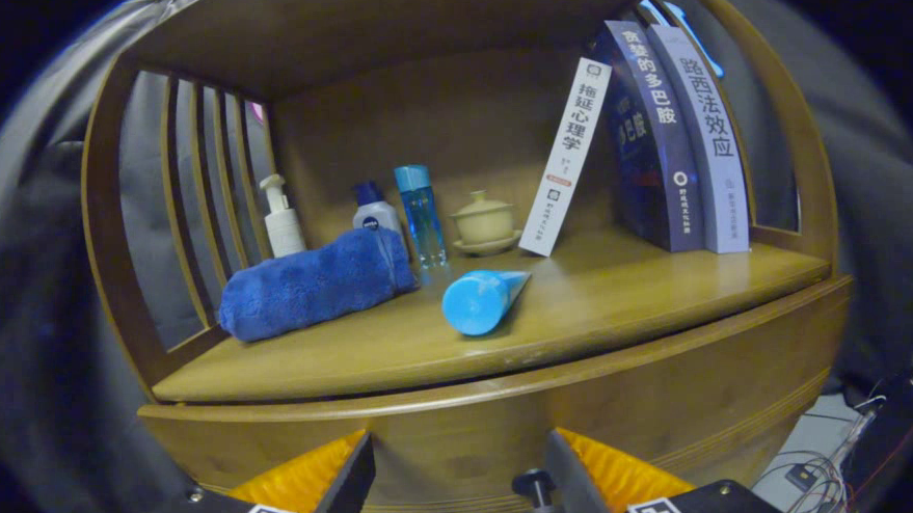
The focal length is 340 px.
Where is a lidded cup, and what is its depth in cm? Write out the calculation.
Location: (483, 221)
Opposite edges: (457, 227), (513, 217)
Size in the image = sqrt((513 - 457)^2 + (227 - 217)^2) = 57 px
True size ≈ 6.7 cm
Distance from the camera = focal length * true size / size in the image = 340 * 6.7 / 57 = 40.0 cm
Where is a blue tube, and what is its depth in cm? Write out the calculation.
Location: (483, 298)
Opposite edges: (455, 281), (509, 312)
Size in the image = sqrt((509 - 455)^2 + (312 - 281)^2) = 62 px
True size ≈ 3.2 cm
Distance from the camera = focal length * true size / size in the image = 340 * 3.2 / 62 = 17.5 cm
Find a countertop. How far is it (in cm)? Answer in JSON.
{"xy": [620, 309], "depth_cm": 16.8}
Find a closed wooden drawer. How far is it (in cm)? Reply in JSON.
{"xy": [620, 408], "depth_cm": 13.8}
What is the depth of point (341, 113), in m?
0.414
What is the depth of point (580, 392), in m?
0.135
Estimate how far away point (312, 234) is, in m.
0.478
